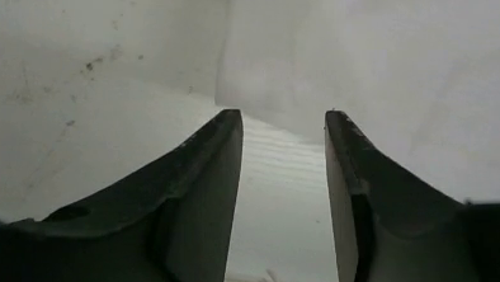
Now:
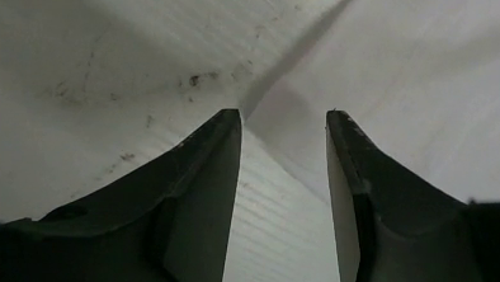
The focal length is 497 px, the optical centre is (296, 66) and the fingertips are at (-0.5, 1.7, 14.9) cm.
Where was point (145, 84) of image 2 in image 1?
[62, 76]
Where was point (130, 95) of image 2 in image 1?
[55, 86]
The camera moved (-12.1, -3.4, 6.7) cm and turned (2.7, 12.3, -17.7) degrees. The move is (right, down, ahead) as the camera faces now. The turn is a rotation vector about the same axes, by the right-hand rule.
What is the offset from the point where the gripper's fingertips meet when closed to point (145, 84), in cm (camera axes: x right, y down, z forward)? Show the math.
Match in image 1: (62, 76)
Lens distortion: small
With the camera's turn undone = (62, 76) rotated by (-2.7, -12.3, 17.7) degrees = (-77, 3)
Disparity in x = -77 - 145 = -222 px
Pixels from centre = -77 - 296 = -373 px
Depth = (focal length × move right - pixels from centre × move ahead) / disparity = (497 × (-12.1) - (-373) × 6.7) / (-222) = (-6013.7 - (-2499.1)) / (-222) = -3514.6 / (-222) = 15.8 cm
Right of the camera = (x - centre x) × depth / focal length = (145 - 296) × 15.8 / 497 = -4.8 cm
Down from the camera = (y - centre y) × depth / focal length = (84 - 66) × 15.8 / 497 = 0.6 cm
Offset = (right, down, depth) - fingertips = (-4.8, 0.6, 15.8) - (-0.5, 1.7, 14.9) = (-4.3, -1.1, 0.9) cm
Between the fingers? maybe
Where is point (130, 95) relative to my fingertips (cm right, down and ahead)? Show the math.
Match in image 1: (55, 86)
Lens distortion: small
With the camera's turn undone = (55, 86) rotated by (-2.7, -12.3, 17.7) degrees = (-90, 11)
Disparity in x = -90 - 130 = -220 px
Pixels from centre = -90 - 296 = -386 px
Depth = (focal length × move right - pixels from centre × move ahead) / disparity = (497 × (-12.1) - (-386) × 6.7) / (-220) = (-6013.7 - (-2586.2)) / (-220) = -3427.5 / (-220) = 15.6 cm
Right of the camera = (x - centre x) × depth / focal length = (130 - 296) × 15.6 / 497 = -5.2 cm
Down from the camera = (y - centre y) × depth / focal length = (95 - 66) × 15.6 / 497 = 0.9 cm
Offset = (right, down, depth) - fingertips = (-5.2, 0.9, 15.6) - (-0.5, 1.7, 14.9) = (-4.7, -0.8, 0.7) cm
Between the fingers? maybe
